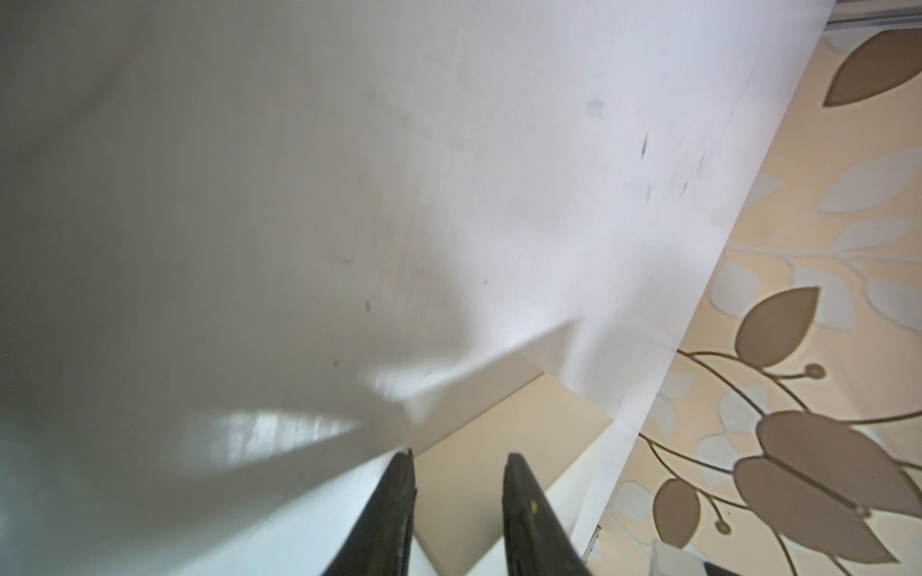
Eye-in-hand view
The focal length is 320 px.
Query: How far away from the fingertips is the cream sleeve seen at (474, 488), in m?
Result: 0.015
